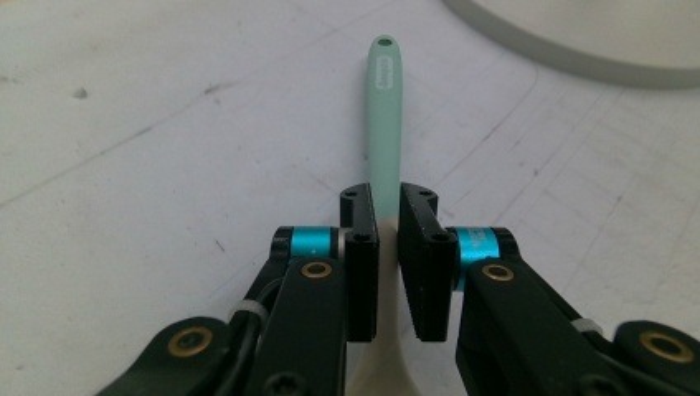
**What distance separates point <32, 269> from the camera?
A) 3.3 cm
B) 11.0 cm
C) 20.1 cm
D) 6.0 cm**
B

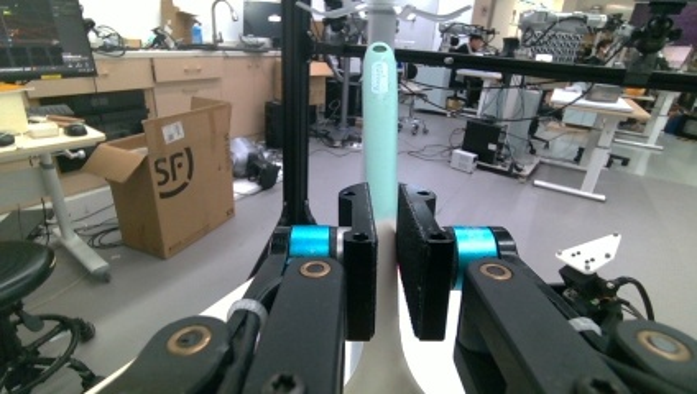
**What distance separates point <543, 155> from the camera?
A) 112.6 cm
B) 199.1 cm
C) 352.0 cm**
C

